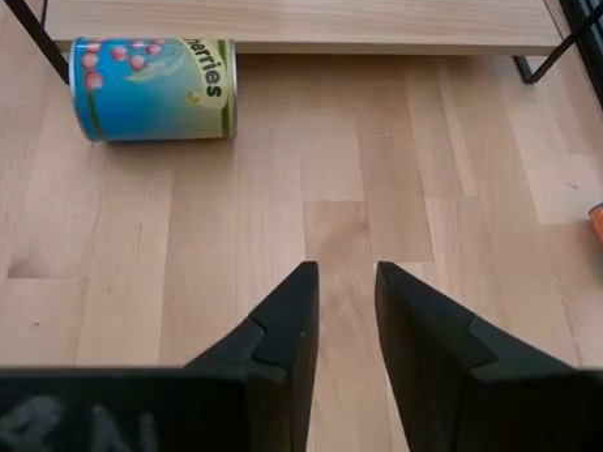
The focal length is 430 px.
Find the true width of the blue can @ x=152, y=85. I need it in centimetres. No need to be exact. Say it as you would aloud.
six centimetres
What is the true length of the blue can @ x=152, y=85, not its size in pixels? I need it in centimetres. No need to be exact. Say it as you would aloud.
ten centimetres
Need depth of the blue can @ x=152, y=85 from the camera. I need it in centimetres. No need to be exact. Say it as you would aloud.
twenty-six centimetres
